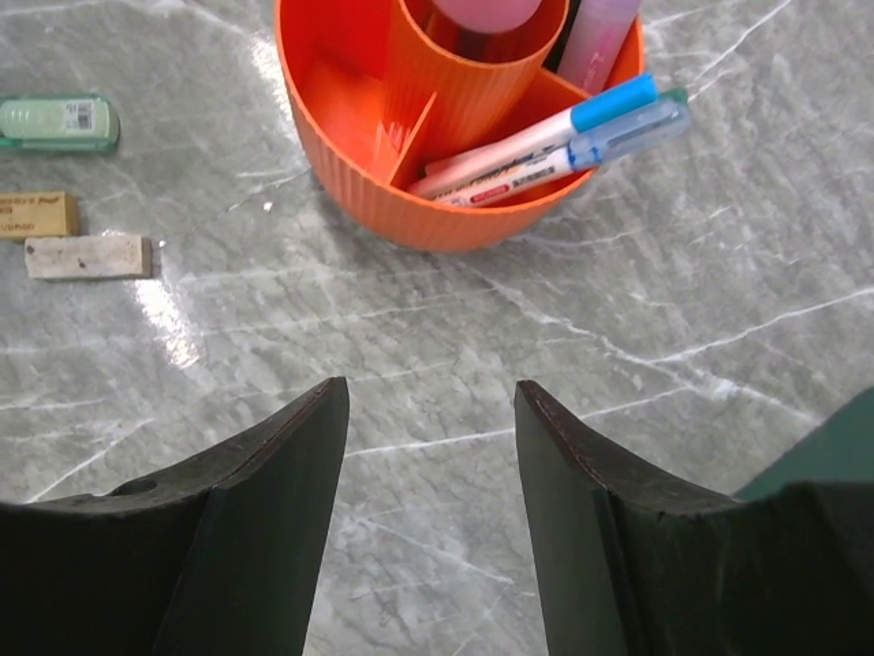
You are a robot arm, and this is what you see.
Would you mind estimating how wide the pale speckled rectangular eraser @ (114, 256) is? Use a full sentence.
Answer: The true width of the pale speckled rectangular eraser @ (114, 256) is 2.0 cm.
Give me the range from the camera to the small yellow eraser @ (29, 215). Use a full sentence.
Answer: The camera's distance to the small yellow eraser @ (29, 215) comes out to 26.0 cm.
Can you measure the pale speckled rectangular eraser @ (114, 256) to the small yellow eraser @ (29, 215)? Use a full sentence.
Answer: A straight line from the pale speckled rectangular eraser @ (114, 256) to the small yellow eraser @ (29, 215) would be 4.4 cm long.
